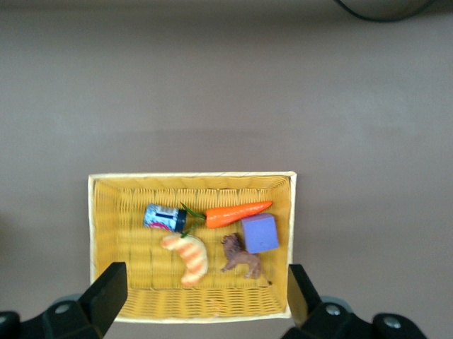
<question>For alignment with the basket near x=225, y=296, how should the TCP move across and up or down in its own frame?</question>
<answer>right: 0.8cm, down: 24.4cm</answer>
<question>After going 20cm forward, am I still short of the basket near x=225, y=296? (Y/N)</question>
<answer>Y</answer>
